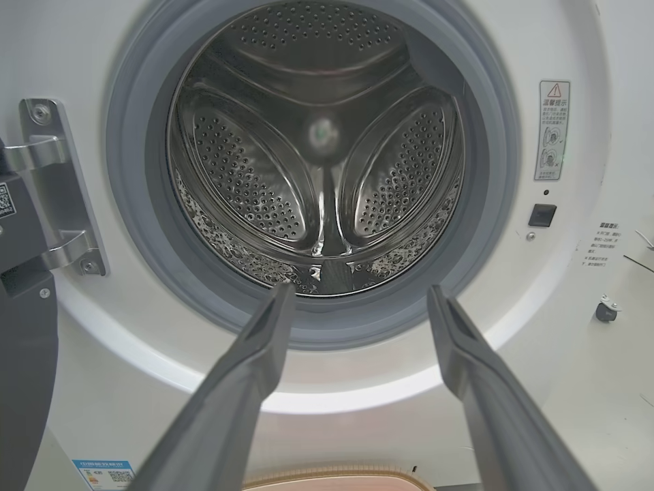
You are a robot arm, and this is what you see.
Input: In this picture, how far from the camera is the washing machine door at (12, 354)? [millimeters] Reply in plain English.
Output: I'd say 237 mm.
Input: Does pixel (100, 213) appear closer to the camera than pixel (45, 16) in this picture? (yes/no)
Output: no
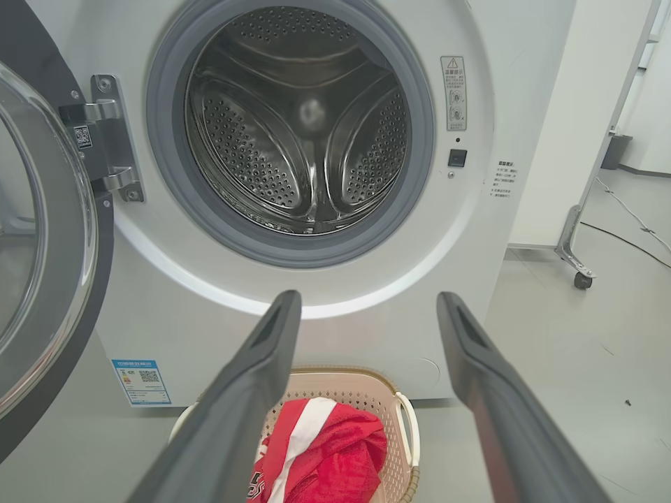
Input: In this picture, how far from the camera is the tall warning sticker at (453, 91)? [millimeters] Reply in plain English.
Output: I'd say 392 mm.
Input: Does the washing machine door at (19, 294) appear closer to the camera than pixel (241, 239) in this picture? (yes/no)
Output: yes
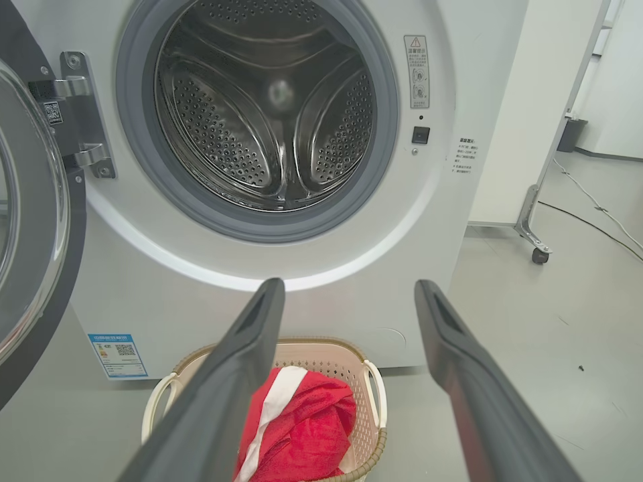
Input: In this picture, how far from the camera is pixel (329, 264)? [millimeters] Reply in plain English.
Output: I'd say 519 mm.
Input: Does the steel drum at (268, 120) appear closer to the camera than pixel (483, 63) in this picture? (yes/no)
Output: no
